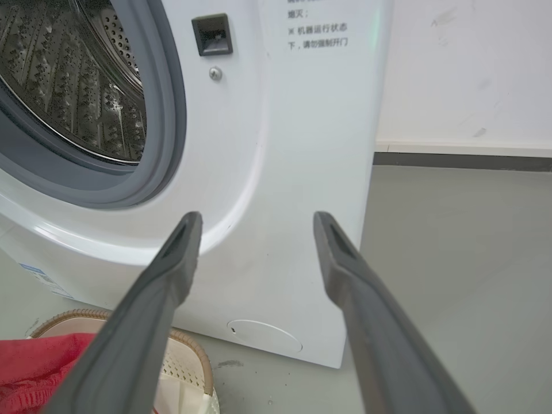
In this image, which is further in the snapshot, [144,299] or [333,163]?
[333,163]

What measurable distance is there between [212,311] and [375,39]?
380 millimetres

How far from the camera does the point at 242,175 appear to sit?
0.230m

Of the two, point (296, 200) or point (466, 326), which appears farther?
point (466, 326)

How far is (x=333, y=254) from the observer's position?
0.290 feet

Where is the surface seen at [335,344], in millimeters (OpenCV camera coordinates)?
(78, 182, 379)

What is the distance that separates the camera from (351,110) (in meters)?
0.162

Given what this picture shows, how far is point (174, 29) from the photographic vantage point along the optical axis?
0.171m

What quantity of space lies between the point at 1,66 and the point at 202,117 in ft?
1.177

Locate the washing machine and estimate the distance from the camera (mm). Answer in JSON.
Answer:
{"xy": [289, 172], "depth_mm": 200}

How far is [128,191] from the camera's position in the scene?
28.4 centimetres

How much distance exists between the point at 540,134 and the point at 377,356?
0.903 meters

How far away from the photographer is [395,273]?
1.926 feet

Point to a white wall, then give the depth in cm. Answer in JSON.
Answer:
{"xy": [496, 75], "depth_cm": 63.7}

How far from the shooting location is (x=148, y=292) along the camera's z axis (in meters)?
0.073

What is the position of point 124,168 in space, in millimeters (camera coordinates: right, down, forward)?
(-209, -53, 372)

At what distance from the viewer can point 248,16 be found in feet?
0.511

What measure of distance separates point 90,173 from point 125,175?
62mm

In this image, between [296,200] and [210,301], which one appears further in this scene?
[210,301]
